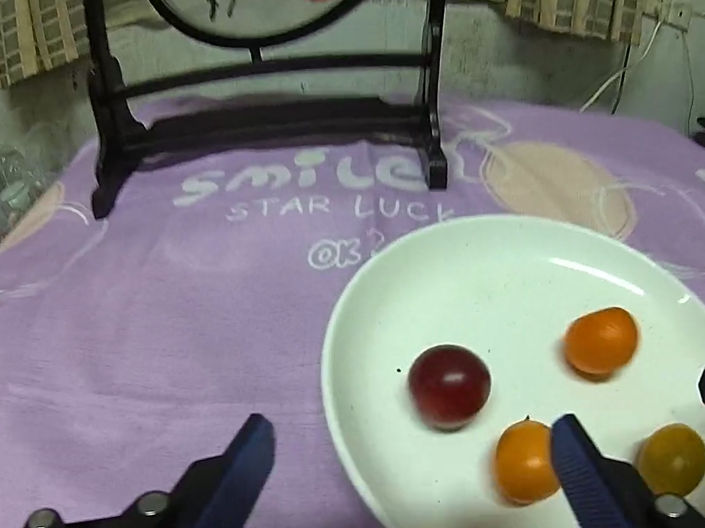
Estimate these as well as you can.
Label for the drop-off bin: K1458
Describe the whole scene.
A white plate with small red, orange and yellow-green fruits sits on a purple cloth printed with white lettering and pale round shapes. A dark stand is behind it, in front of a worn wall with patterned fabric hanging at the top. Two dark gripper fingers reach in from the bottom of the view.
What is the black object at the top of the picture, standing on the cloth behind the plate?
A dark stand with a round frame
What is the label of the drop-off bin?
The drop-off bin is labelled K1458.
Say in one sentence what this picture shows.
A gripper reaches over a white plate holding a few small round fruits, on a surface covered with purple cloth.
Measure the straight-line distance from the dark red fruit located at (447,384) to the white plate located at (384,308). (in centimetres) A rough figure will do. Answer in JSON.
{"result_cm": 7}
Before the grasp: does the dark red fruit located at (447,384) fit within a 2 centimeters grip aperture? Answer in JSON.
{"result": false}
Is the white plate located at (384,308) or the yellow-green fruit located at (672,458) the nearer one? Answer in JSON.
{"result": "yellow-green fruit"}
